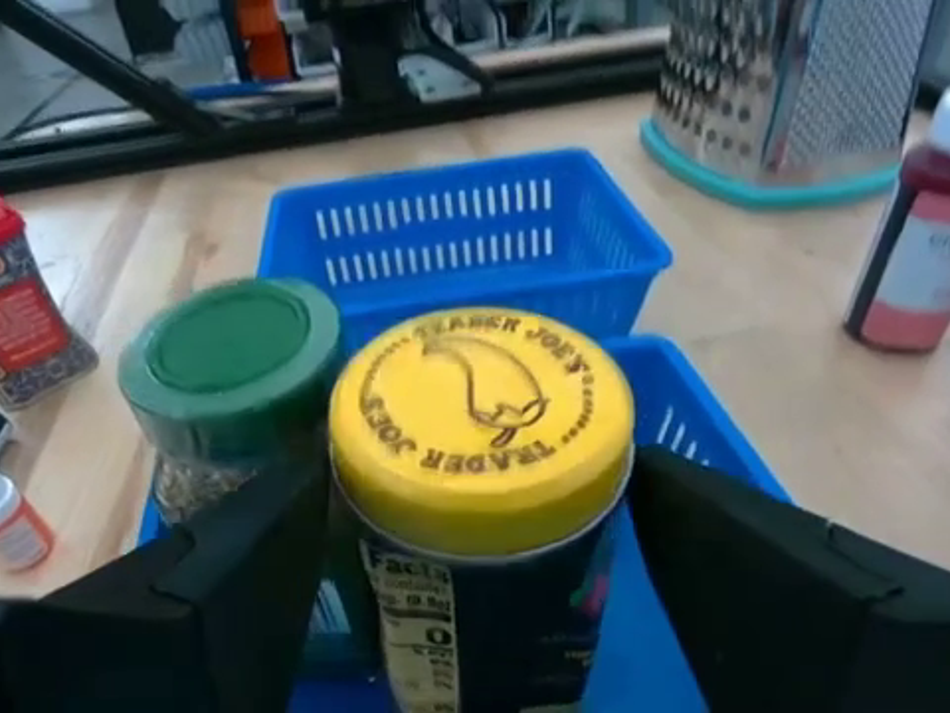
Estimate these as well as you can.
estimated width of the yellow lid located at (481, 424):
4.5 cm.
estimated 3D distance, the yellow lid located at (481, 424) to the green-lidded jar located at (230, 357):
5.3 cm.
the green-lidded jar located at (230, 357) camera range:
12.2 cm.
